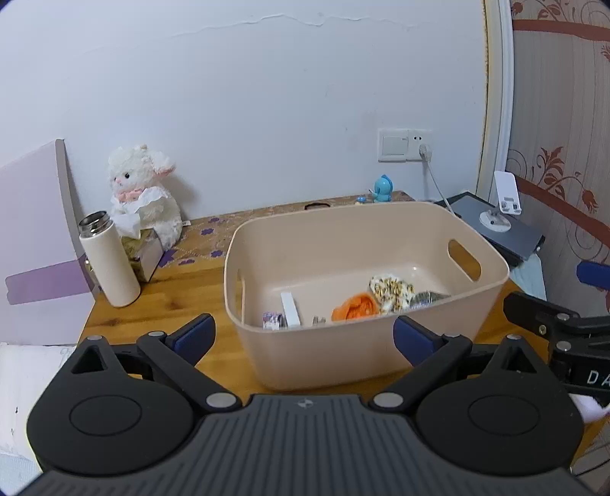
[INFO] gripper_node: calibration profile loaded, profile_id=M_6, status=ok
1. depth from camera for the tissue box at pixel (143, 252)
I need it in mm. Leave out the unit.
445
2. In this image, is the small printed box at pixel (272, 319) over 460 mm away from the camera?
no
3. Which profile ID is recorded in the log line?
M_6
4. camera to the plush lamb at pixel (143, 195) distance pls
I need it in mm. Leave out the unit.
481
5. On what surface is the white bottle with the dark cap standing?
A wooden tabletop
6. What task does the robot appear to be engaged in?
It appears to be preparing to pick up or sort small items in an open container.
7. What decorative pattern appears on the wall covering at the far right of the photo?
It has reddish-brown floral scrolls and curving bands on a pale background.
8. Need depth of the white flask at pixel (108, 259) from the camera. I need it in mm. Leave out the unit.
355
